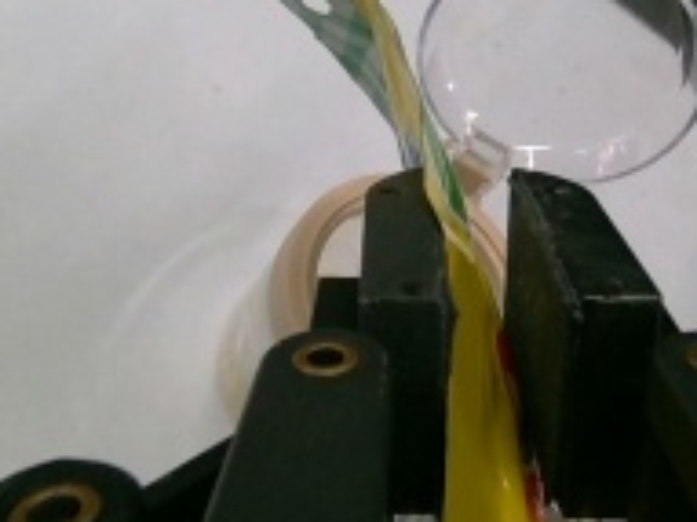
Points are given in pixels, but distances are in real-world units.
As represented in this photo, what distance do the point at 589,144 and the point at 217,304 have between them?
0.508ft

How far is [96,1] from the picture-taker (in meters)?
0.34

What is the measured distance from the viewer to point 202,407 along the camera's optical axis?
0.29 meters

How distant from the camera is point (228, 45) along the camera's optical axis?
354mm

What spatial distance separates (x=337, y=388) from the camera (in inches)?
2.79

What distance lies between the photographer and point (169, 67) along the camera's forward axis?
1.115 feet

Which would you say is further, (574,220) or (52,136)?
(52,136)

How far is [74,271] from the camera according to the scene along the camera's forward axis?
0.30 m

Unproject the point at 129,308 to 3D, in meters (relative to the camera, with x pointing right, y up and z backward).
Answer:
(-0.080, -0.017, -0.298)

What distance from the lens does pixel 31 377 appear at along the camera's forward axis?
27.9 cm

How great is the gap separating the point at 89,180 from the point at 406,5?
7.32 inches

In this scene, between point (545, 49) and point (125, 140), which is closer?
point (545, 49)

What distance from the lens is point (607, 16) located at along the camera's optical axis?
0.20 metres

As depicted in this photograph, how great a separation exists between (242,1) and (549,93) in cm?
18.8

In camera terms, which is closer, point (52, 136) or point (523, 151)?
point (523, 151)

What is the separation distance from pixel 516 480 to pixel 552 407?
0.01m

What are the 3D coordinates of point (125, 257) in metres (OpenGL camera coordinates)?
(-0.084, 0.002, -0.305)

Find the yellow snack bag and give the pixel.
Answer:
(479, 407)
